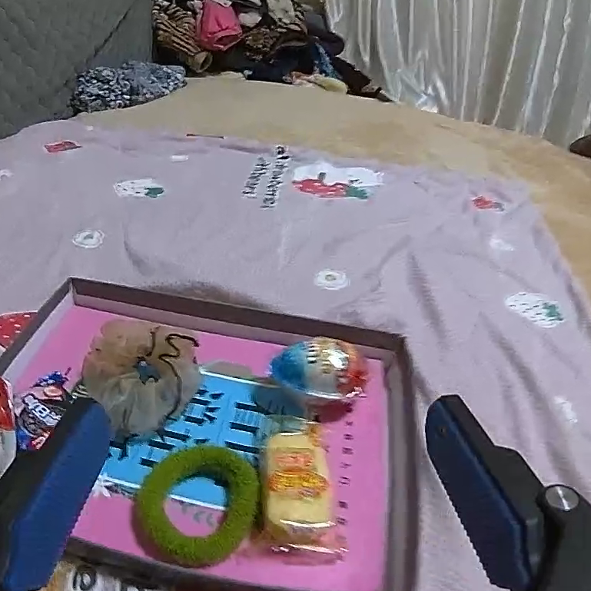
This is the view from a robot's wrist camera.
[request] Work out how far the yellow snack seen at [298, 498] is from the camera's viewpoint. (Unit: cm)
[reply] About 25.2 centimetres.
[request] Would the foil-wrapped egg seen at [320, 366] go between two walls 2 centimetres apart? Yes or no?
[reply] No.
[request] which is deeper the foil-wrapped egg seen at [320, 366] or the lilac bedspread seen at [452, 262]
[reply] The lilac bedspread.
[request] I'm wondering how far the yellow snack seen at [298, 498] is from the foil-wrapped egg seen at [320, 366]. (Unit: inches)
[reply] About 3.9 inches.
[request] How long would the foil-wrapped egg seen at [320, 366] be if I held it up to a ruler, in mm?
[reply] About 67 millimetres.
